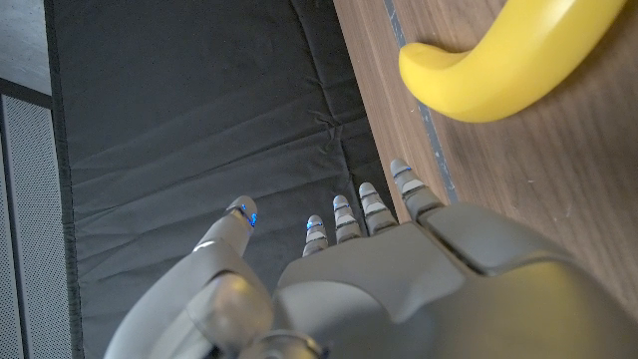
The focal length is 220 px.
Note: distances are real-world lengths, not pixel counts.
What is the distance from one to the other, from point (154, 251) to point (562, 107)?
719 millimetres

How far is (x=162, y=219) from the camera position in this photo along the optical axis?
0.570 meters

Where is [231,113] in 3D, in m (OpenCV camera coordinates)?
(-0.217, -0.175, 0.585)

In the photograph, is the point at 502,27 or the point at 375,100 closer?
the point at 502,27

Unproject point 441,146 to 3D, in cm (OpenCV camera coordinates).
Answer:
(12.6, -3.6, 22.1)

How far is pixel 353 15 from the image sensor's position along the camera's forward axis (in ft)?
1.299

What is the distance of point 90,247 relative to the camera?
1.915ft

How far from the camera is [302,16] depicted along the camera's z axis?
0.597 m

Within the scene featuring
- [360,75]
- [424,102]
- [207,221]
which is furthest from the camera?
[207,221]

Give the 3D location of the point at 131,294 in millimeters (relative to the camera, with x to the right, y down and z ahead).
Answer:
(-457, 250, 554)

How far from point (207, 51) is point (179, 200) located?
38.4 centimetres

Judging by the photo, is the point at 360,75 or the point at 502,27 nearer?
the point at 502,27

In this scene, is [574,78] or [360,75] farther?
[360,75]

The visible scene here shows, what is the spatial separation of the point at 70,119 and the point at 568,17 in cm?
98.4

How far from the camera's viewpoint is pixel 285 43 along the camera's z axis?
0.592 m

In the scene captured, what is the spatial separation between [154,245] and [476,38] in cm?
70.0

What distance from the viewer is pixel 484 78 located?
0.106m

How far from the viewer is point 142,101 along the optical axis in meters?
0.622

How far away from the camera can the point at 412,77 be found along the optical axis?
171mm

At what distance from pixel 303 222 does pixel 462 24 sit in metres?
0.440

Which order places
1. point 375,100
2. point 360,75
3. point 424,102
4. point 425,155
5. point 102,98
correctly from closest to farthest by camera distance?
point 424,102, point 425,155, point 375,100, point 360,75, point 102,98

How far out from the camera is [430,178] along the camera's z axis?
26.5 centimetres

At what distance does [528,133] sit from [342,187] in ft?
1.351
